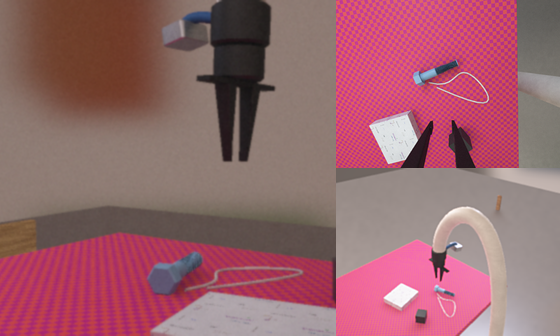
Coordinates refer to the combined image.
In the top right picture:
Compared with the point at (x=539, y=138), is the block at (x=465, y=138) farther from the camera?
no
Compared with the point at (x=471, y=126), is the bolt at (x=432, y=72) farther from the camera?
no
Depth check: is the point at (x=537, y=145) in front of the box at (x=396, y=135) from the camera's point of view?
no
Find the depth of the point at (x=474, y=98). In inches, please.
I'd say 11.4 in.
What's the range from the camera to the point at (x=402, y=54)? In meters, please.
The point at (x=402, y=54) sits about 0.273 m away.
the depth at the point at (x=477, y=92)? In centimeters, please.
Approximately 28.6 cm.
